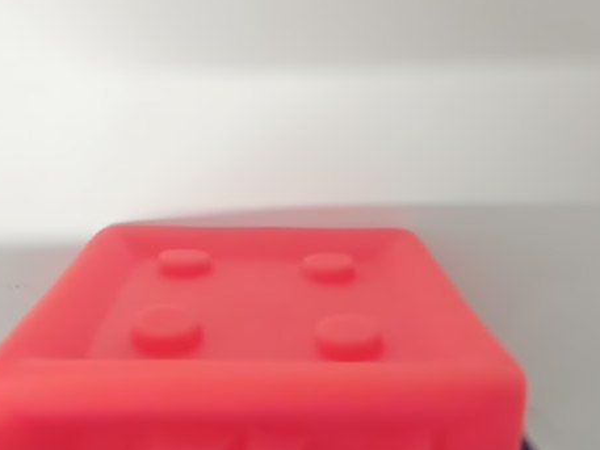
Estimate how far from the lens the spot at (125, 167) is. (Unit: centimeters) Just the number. 11.0
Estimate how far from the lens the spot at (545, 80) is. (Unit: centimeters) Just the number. 10.9
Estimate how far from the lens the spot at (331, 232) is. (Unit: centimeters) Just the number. 11.0
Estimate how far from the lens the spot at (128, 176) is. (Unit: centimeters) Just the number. 11.0
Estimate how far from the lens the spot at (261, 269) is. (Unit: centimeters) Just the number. 10.5
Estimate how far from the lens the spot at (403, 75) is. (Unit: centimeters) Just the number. 10.8
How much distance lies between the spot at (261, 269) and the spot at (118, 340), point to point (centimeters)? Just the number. 3.0
